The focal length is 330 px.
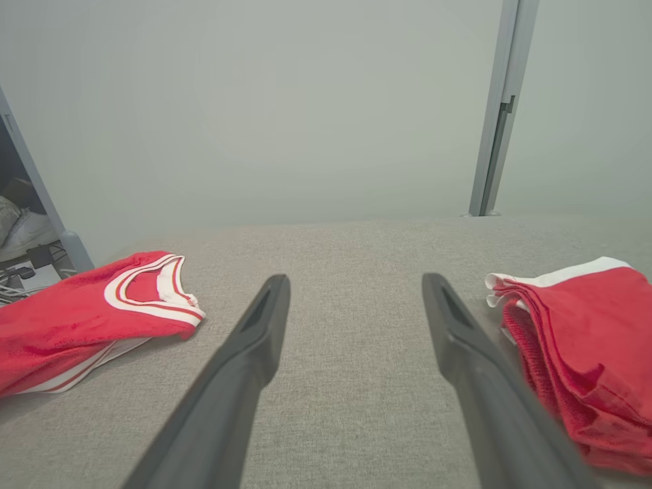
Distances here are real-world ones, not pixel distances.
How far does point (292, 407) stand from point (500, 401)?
0.665 ft

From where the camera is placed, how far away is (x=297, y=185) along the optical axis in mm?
780

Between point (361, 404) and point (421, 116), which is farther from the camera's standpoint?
point (421, 116)

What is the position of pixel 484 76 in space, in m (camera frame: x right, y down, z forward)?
(0.319, -0.341, 0.652)

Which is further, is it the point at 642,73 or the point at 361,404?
the point at 642,73

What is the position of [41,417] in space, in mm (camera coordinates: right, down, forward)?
(-209, 127, 254)

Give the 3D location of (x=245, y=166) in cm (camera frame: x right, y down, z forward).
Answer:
(-17.2, -17.1, 76.2)

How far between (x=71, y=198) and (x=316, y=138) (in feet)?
1.89

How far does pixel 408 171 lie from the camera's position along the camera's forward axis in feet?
2.47

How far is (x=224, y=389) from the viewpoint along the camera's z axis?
69 mm

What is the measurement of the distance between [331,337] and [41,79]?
0.79m

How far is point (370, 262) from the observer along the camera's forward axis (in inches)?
15.11

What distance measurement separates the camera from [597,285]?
0.25 m

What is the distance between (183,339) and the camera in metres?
0.30

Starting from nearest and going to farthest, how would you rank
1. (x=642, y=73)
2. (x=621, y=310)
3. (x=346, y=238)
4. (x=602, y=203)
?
(x=621, y=310) < (x=346, y=238) < (x=642, y=73) < (x=602, y=203)

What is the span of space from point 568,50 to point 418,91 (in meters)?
0.31

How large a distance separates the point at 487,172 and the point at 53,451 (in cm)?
82.7

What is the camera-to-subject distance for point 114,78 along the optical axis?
686mm

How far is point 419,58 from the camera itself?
644mm

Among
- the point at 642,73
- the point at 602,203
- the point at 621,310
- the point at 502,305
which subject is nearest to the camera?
the point at 621,310

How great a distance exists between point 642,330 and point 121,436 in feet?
1.20

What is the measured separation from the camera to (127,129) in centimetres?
73.4
